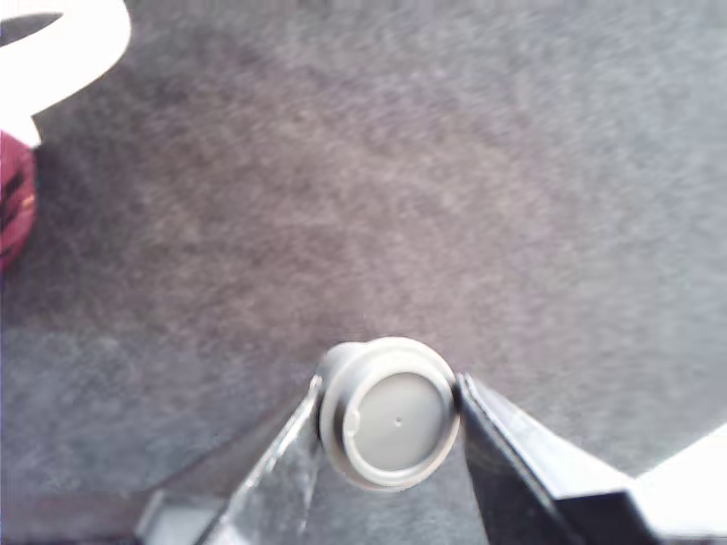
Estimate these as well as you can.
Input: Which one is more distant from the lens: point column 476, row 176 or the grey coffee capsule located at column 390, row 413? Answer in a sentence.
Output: As for point column 476, row 176 and the grey coffee capsule located at column 390, row 413, the farther away is point column 476, row 176.
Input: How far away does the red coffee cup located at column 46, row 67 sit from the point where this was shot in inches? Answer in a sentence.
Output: The camera is separated from the red coffee cup located at column 46, row 67 by 5.0 inches.
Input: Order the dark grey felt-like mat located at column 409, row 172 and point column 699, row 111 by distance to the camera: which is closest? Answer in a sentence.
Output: Between the dark grey felt-like mat located at column 409, row 172 and point column 699, row 111, the one that comes first in depth is the dark grey felt-like mat located at column 409, row 172.
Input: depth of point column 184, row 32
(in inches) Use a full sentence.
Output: The distance between the camera and point column 184, row 32 comes out to 5.6 inches.
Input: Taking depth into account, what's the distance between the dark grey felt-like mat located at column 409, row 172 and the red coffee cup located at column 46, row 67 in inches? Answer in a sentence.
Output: The distance separating the dark grey felt-like mat located at column 409, row 172 and the red coffee cup located at column 46, row 67 is roughly 4.0 inches.
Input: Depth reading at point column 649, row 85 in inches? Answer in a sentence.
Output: Relative to the camera, point column 649, row 85 sits at a depth of 7.2 inches.
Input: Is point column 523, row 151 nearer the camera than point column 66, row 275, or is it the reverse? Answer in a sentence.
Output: Between point column 523, row 151 and point column 66, row 275, the one that comes first in depth is point column 66, row 275.
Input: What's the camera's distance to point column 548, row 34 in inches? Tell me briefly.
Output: The depth of point column 548, row 34 is 6.7 inches.
